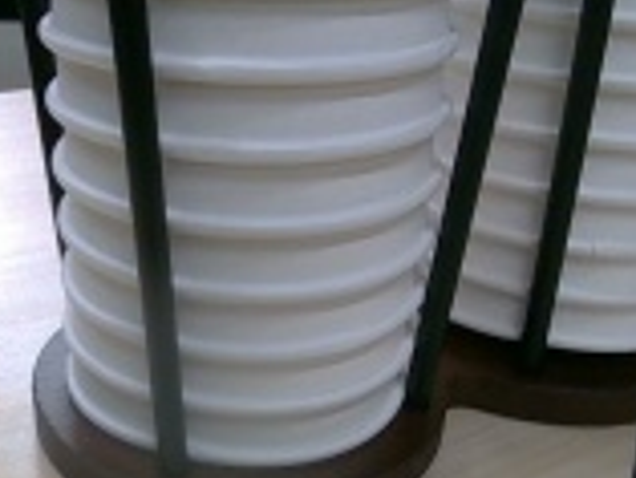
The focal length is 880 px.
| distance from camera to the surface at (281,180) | 16.4 centimetres |
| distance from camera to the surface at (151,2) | 15.1 centimetres |
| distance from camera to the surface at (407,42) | 16.6 centimetres |
